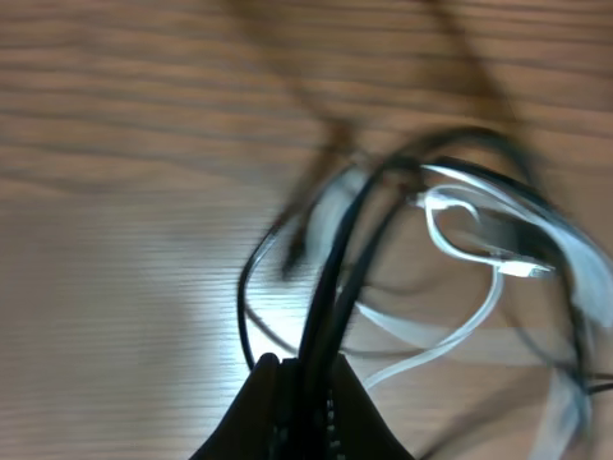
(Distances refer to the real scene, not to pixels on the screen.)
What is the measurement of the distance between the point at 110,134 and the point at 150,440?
0.623ft

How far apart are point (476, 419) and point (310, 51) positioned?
26.4 cm

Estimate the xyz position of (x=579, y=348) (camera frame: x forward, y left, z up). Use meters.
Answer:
(0.282, -0.186, -0.081)

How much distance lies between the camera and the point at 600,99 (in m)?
0.23

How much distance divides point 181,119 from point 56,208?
0.264 ft

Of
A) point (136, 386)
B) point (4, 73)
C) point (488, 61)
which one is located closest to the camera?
point (4, 73)

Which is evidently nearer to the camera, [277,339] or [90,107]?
[90,107]

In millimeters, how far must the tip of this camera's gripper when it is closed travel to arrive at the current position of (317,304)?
152

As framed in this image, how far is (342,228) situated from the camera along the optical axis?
23.5cm

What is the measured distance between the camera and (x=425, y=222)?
240 millimetres

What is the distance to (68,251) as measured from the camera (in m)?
0.22

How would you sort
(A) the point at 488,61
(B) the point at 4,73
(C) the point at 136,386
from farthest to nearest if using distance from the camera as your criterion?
(C) the point at 136,386, (A) the point at 488,61, (B) the point at 4,73

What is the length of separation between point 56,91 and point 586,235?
30.8cm

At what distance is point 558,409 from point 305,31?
1.001 ft

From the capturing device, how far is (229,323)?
244 mm

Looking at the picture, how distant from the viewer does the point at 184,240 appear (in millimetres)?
226

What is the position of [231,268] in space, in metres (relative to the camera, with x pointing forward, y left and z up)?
(0.234, 0.042, -0.022)

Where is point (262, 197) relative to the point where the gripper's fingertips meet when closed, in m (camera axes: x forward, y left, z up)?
(0.129, 0.022, 0.051)

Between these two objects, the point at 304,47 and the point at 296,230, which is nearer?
the point at 304,47

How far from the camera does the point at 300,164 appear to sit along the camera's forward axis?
0.727 feet

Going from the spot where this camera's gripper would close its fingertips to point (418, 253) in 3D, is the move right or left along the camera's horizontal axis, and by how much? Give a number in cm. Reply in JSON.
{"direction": "right", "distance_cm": 6.7}

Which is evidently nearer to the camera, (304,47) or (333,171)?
(304,47)

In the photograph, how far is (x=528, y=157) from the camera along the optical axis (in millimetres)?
236

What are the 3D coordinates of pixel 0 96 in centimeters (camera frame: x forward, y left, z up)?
(19.4, 14.5, 6.3)

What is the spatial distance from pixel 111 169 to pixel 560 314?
28.6 cm

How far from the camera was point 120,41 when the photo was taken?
194mm

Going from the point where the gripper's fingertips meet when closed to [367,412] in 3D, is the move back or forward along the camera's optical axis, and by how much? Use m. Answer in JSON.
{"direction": "back", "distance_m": 0.028}
